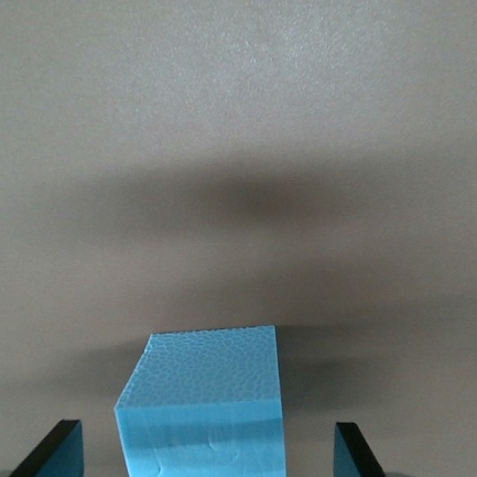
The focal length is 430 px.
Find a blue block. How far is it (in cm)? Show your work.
Location: (197, 408)
Opposite edges: (121, 438), (283, 427)
Size in pixels = √((283 - 121)² + (438 - 427)²) = 162 px
Actual size ≈ 5.8 cm
Depth = focal length × actual size / size in pixels = 430 × 5.8 / 162 = 15.4 cm
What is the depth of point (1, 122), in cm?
17.8
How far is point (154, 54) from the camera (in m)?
0.17
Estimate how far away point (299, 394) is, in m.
0.22
